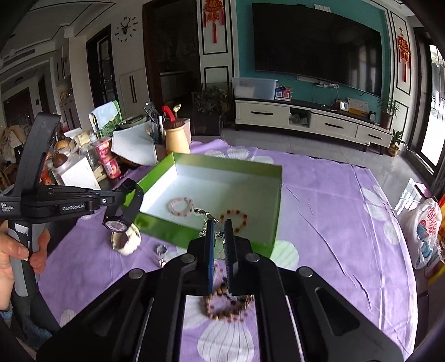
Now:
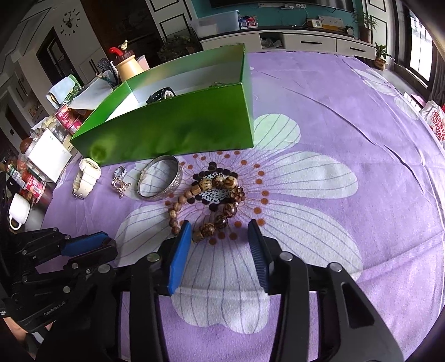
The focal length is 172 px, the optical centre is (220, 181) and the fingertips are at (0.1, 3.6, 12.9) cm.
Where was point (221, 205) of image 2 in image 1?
[238, 302]
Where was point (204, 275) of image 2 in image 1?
[220, 337]
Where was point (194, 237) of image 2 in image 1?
[219, 316]
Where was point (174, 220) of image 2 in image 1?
[207, 304]
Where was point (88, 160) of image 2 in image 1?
[132, 226]
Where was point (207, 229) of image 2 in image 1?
[228, 315]
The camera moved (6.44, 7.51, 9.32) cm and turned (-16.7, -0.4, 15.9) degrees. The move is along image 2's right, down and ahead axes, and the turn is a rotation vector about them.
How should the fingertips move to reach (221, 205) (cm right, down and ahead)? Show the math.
In image 1: (238, 302)
Lens distortion: too large to triangulate
Depth ≈ 14.7 cm
Right of the camera = (x − centre x) × depth ÷ focal length = (221 − 220) × 14.7 ÷ 172 = 0.1 cm
Down from the camera = (y − centre y) × depth ÷ focal length = (205 − 181) × 14.7 ÷ 172 = 2.1 cm
From the fingertips = (right, down, depth) − fingertips = (0.1, 2.1, 14.7) − (0.1, 3.6, 12.9) = (0.0, -1.5, 1.8) cm
Between the fingers? no
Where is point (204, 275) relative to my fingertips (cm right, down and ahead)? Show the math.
In image 1: (220, 337)
Lens distortion: too large to triangulate
Depth ≈ 11.6 cm
Right of the camera ≈ -1.2 cm
Down from the camera ≈ 7.2 cm
From the fingertips = (right, down, depth) − fingertips = (-1.2, 7.2, 11.6) − (0.1, 3.6, 12.9) = (-1.3, 3.6, -1.3) cm
Between the fingers? no
